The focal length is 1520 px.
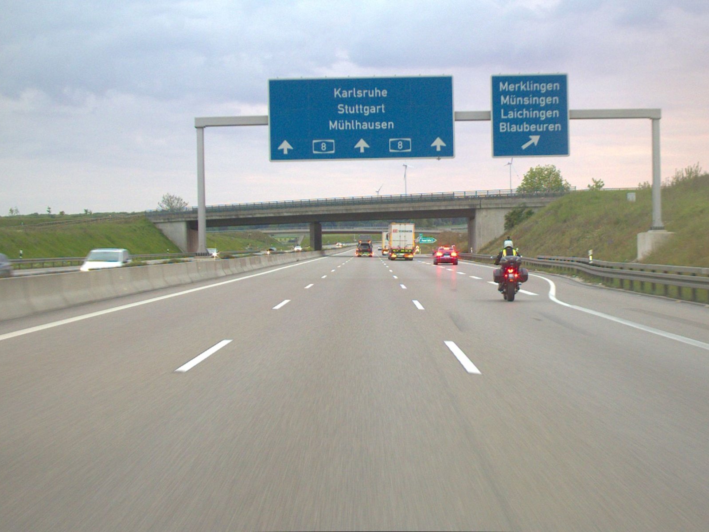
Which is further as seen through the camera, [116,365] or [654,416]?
[116,365]

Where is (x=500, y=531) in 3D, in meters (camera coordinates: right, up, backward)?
(0.78, -1.41, -8.12)

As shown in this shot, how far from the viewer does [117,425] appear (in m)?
12.7

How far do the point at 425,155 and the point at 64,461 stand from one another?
212 feet

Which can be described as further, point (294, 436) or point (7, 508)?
point (294, 436)

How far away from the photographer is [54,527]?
26.9 feet

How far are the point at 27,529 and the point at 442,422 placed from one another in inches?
217

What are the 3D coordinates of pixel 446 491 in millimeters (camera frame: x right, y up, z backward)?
(573, -1403, -9499)

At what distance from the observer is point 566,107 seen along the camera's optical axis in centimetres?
7433

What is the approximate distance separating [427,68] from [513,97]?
14.6 feet

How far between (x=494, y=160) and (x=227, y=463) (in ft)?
212

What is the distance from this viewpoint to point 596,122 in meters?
74.1

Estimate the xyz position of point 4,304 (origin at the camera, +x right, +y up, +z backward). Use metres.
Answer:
(-6.63, -0.72, -28.83)

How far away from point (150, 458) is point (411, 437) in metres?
2.30

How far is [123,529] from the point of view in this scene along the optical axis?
818 centimetres

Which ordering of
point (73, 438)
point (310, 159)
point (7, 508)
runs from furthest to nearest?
1. point (310, 159)
2. point (73, 438)
3. point (7, 508)

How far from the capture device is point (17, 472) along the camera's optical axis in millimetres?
10133

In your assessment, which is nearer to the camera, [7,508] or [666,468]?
[7,508]

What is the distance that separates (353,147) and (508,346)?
172ft

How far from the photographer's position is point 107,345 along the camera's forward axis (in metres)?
22.4

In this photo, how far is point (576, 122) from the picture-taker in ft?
244

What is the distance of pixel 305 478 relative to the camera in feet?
32.4

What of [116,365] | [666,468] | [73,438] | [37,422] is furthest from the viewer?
[116,365]
